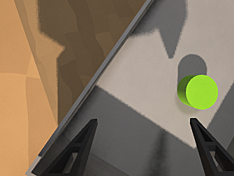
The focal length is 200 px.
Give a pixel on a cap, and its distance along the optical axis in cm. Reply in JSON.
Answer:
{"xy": [197, 91], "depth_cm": 17.0}

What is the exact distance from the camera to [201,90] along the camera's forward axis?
0.557 ft

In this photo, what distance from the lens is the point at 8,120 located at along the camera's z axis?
19.1 centimetres

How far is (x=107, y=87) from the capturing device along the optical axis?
0.189 metres

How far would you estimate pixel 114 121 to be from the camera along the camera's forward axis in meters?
0.191

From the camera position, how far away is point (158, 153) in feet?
0.639

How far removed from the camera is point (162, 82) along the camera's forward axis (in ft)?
0.627

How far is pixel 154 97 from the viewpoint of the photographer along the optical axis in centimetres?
19.2
